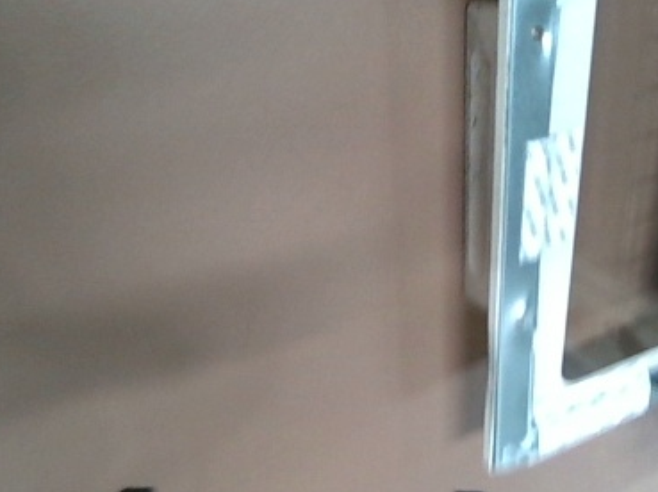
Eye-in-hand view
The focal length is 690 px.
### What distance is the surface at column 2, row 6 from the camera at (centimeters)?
20.0 cm

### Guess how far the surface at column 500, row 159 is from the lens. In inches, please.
10.3 in

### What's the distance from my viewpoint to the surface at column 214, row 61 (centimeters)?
23.3 cm

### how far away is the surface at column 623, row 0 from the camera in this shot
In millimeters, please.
305 mm

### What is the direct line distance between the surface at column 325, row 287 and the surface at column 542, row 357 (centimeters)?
10.9 cm

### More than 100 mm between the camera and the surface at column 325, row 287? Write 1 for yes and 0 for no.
1

